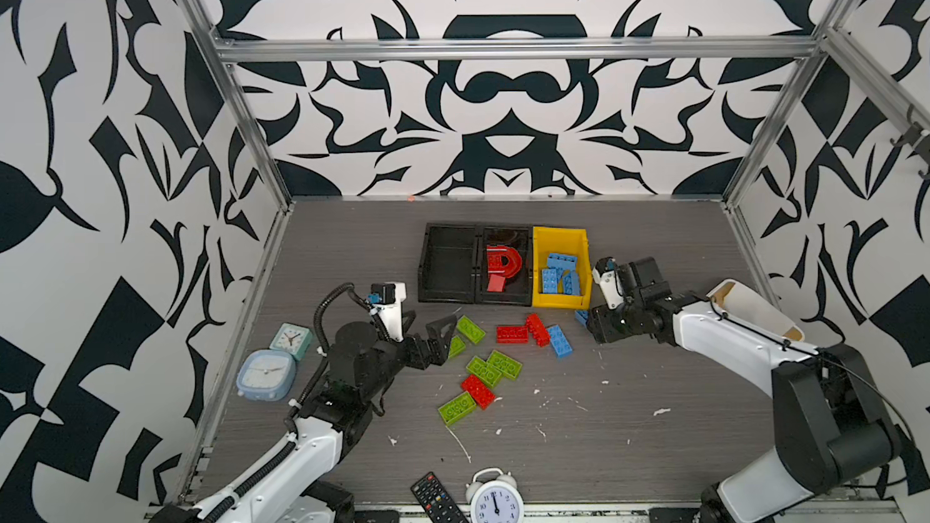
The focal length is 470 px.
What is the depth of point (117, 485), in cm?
71.8
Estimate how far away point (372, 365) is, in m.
0.660
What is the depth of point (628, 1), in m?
0.905
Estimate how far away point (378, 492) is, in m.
0.808
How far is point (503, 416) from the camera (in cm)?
87.8
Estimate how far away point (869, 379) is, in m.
0.476
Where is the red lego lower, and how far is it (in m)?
(484, 397), 0.888 m
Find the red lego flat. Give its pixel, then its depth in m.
(506, 334), 0.979 m
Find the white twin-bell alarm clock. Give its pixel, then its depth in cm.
(494, 495), 76.9 cm
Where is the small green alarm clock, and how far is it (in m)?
(295, 339), 0.957 m
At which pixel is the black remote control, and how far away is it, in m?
(445, 515), 0.759 m
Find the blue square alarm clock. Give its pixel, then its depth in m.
(262, 375), 0.898 m
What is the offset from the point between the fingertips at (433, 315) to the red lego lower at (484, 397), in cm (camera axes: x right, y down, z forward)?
8.9, 16.0, 5.5
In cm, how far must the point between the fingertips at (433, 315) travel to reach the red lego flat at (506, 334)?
20.7
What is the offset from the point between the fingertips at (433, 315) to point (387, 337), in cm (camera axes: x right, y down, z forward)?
-6.2, 2.1, -8.7
